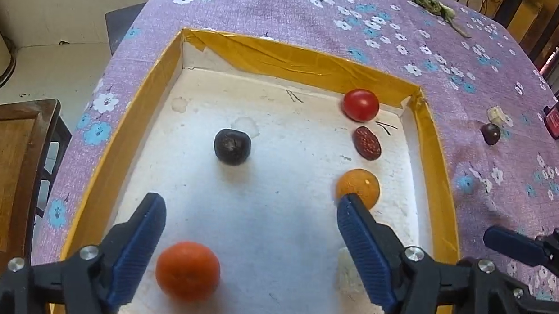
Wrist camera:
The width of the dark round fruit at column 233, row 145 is 2.5 centimetres.
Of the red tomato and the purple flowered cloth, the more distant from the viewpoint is the purple flowered cloth.
